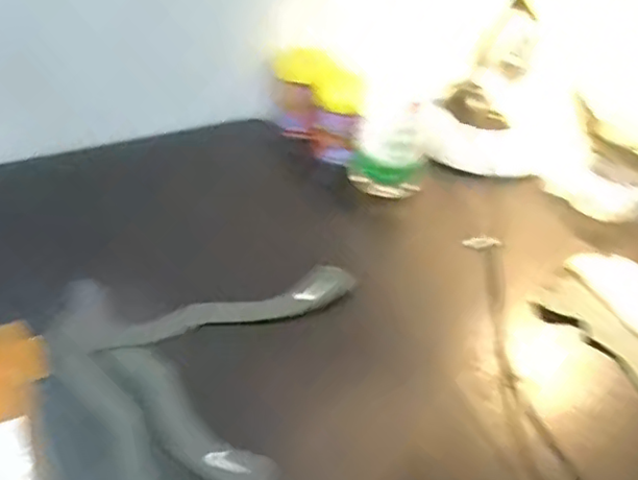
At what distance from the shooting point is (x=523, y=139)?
70.6 cm

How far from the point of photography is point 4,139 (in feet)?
2.324

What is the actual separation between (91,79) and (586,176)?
21.87 inches

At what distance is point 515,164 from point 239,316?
347mm

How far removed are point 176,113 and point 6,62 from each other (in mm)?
279

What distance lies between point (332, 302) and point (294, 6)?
0.542m

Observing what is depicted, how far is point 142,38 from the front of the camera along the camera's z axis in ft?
2.511

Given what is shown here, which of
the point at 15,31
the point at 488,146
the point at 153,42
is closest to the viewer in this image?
the point at 15,31

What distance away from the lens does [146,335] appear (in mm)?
523

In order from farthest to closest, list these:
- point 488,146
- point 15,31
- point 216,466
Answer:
point 488,146
point 15,31
point 216,466

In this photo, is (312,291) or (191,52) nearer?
(312,291)

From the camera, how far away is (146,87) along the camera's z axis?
2.690 feet

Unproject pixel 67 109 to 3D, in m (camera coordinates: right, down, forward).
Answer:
(-0.285, -0.148, 0.741)

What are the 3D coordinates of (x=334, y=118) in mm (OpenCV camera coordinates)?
(15, -124, 670)

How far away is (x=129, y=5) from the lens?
0.717 metres

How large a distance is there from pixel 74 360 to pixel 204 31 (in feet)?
1.625

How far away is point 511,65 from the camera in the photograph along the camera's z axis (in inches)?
32.10

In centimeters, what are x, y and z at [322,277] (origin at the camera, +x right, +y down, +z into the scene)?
(0.3, 3.2, 57.2)

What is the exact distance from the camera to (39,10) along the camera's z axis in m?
0.614

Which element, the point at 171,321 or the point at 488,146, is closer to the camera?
the point at 171,321

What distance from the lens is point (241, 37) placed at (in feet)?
2.941

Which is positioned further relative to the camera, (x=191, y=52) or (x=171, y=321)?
(x=191, y=52)

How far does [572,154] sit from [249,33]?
1.522 feet
